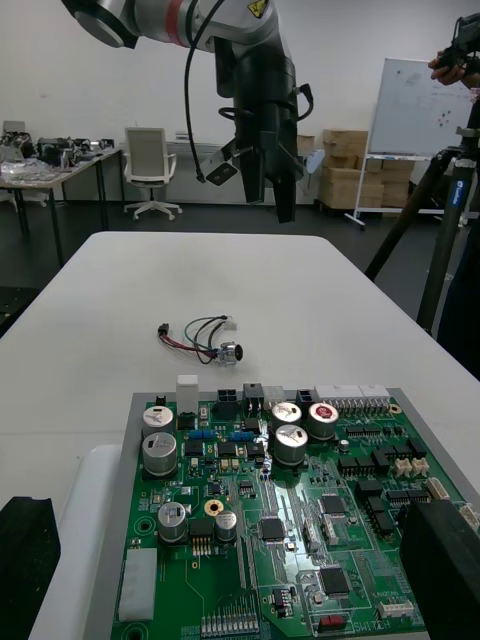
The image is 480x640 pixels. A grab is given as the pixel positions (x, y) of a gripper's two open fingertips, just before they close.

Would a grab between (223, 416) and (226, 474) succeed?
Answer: No

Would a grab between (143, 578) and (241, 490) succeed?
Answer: No

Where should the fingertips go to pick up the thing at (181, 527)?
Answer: [[196, 565], [197, 497]]

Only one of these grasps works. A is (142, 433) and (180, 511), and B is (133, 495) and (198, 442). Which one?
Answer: B

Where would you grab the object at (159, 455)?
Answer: [[122, 465], [196, 457]]

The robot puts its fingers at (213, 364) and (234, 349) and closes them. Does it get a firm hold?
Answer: Yes

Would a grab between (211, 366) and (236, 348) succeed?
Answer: Yes

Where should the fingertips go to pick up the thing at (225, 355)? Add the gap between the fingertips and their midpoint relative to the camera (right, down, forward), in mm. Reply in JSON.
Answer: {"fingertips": [[209, 360], [246, 351]], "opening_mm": 61, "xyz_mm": [-9, 51, 576]}

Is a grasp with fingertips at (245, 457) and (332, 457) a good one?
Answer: Yes

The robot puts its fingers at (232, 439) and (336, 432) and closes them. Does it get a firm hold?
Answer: No

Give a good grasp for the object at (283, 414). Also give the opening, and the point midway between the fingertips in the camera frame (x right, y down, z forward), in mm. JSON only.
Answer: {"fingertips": [[271, 399], [301, 492]], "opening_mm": 72, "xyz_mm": [29, 69, 228]}

